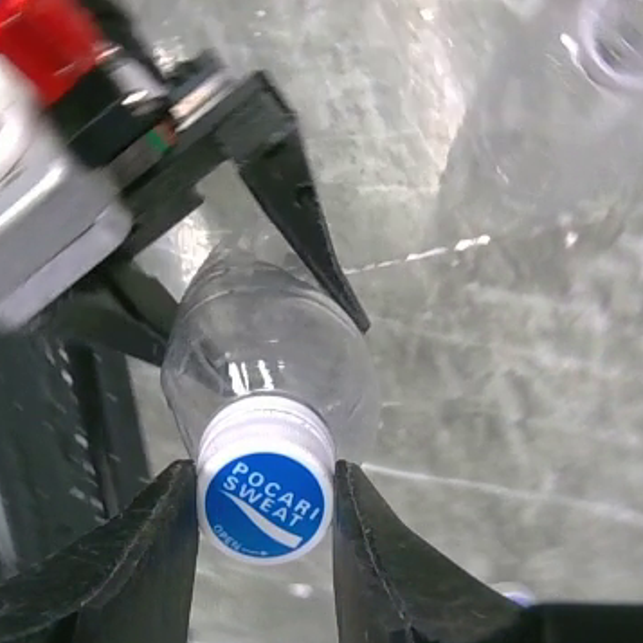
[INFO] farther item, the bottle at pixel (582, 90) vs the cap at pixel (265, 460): the bottle
